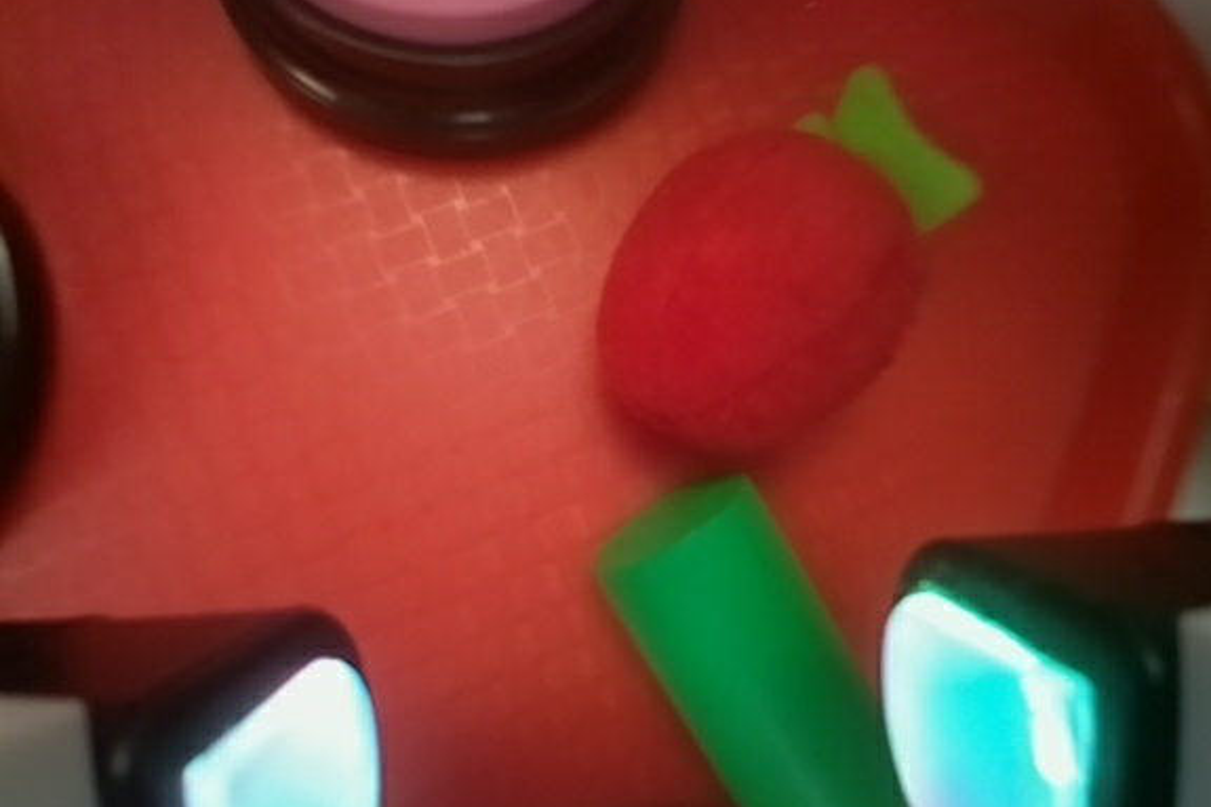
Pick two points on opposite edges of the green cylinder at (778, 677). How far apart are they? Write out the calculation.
True size: about 2.8 cm
Edges: (691, 730), (843, 639)
Size in pixels = sqrt((843 - 691)^2 + (730 - 639)^2) = 177 px
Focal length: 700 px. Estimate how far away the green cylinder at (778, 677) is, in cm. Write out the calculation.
Distance from the camera = focal length * true size / size in pixels = 700 * 2.8 / 177 = 11.1 cm
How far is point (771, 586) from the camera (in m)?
0.104
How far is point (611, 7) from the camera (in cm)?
10.9
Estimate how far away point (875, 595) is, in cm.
13.6
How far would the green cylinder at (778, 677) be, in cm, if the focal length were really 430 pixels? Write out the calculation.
Distance from the camera = focal length * true size / size in pixels = 430 * 2.8 / 177 = 6.8 cm
